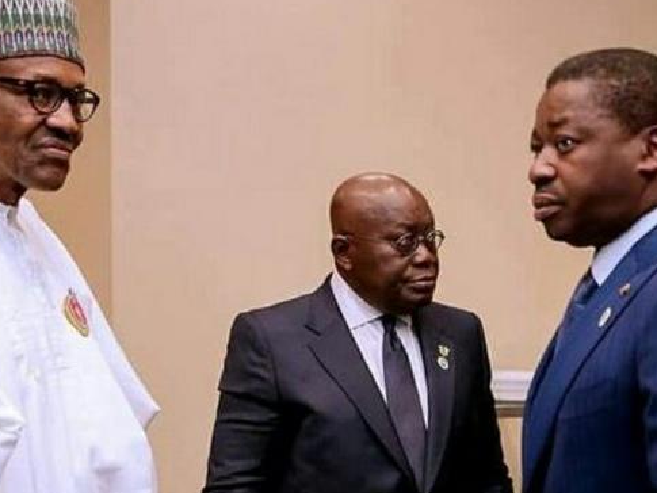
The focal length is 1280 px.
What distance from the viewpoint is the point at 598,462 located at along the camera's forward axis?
153cm

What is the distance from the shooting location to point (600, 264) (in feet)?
5.43

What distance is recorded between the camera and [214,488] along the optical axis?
8.15ft

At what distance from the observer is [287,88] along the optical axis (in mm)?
3508

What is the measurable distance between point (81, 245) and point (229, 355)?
133cm

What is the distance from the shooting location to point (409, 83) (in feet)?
11.8

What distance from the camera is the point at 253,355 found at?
251cm

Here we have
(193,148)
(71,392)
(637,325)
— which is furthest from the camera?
(193,148)

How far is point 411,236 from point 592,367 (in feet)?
3.42

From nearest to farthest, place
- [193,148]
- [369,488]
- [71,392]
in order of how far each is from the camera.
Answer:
[71,392], [369,488], [193,148]

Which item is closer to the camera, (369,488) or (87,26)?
(369,488)

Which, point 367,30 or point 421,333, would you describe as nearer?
point 421,333

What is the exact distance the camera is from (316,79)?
139 inches

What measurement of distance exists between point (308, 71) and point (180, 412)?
3.26 ft

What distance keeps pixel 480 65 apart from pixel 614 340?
2203 millimetres

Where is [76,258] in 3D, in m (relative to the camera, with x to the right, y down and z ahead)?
(-0.74, 0.03, 3.77)

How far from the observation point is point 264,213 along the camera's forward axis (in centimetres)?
350

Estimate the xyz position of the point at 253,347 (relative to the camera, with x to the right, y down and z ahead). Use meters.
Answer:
(-0.15, 0.20, 2.52)

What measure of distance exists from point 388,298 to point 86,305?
2.14 ft

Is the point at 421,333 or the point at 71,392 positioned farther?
the point at 421,333

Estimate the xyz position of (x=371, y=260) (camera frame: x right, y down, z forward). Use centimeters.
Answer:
(9, 3, 254)

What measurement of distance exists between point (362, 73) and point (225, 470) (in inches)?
56.7

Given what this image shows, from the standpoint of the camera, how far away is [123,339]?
3.45m
